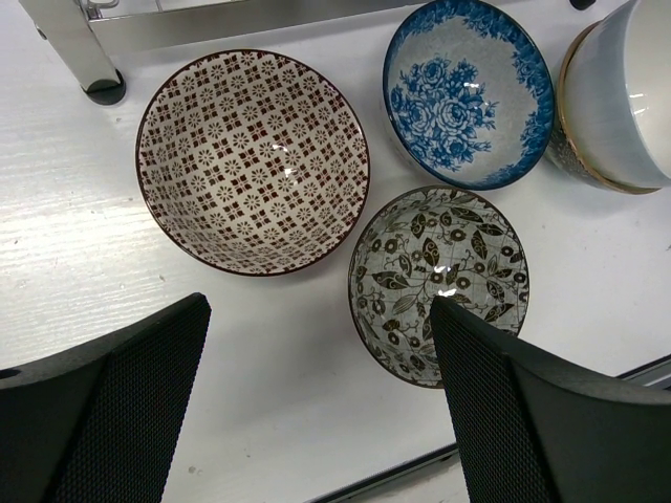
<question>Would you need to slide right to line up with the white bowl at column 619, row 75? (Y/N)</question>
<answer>Y</answer>
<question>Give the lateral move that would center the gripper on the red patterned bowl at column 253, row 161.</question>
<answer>4.5 cm left</answer>
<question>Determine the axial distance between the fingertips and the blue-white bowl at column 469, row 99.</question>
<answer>About 19.1 cm</answer>
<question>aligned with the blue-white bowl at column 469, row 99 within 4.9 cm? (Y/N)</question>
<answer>N</answer>
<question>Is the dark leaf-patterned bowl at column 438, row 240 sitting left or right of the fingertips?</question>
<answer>Right</answer>
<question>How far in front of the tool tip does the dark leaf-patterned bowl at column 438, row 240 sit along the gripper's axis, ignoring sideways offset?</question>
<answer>About 10.4 cm</answer>
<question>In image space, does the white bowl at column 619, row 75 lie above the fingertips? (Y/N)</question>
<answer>Y</answer>
